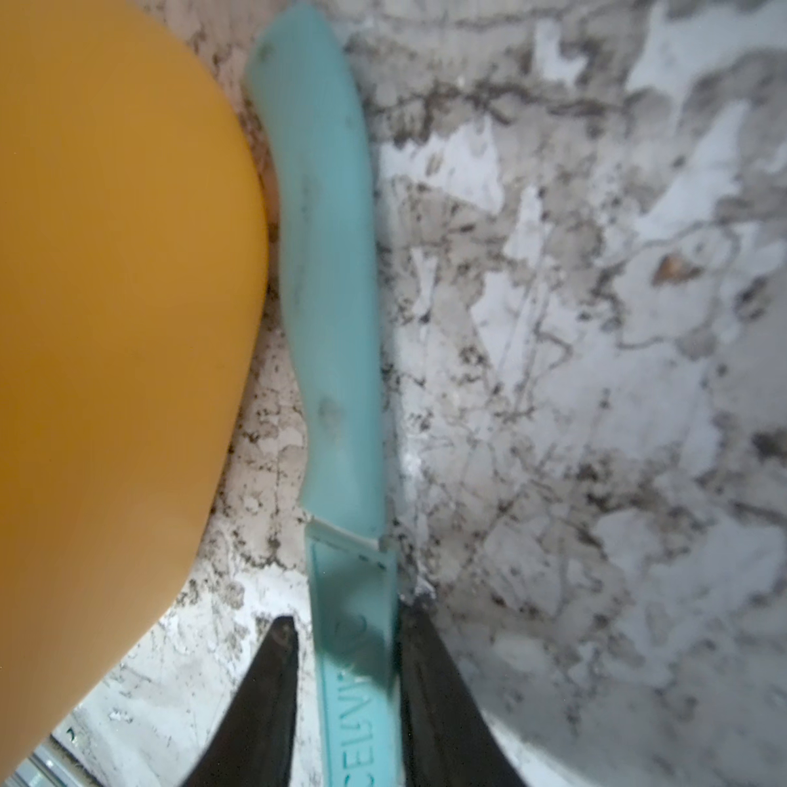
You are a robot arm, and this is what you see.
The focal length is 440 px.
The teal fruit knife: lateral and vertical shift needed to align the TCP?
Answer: Adjust 0.1 centimetres left and 8.4 centimetres up.
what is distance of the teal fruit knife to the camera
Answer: 7.0 centimetres, roughly.
